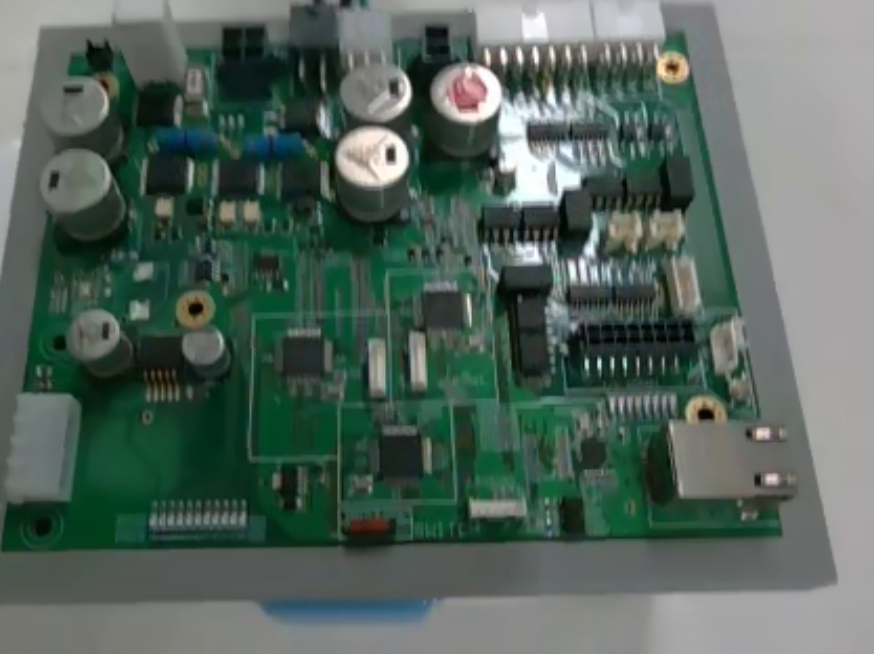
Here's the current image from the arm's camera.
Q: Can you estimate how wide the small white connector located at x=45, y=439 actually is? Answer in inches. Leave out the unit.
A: 0.5
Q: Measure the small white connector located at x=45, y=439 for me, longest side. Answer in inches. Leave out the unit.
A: 0.9
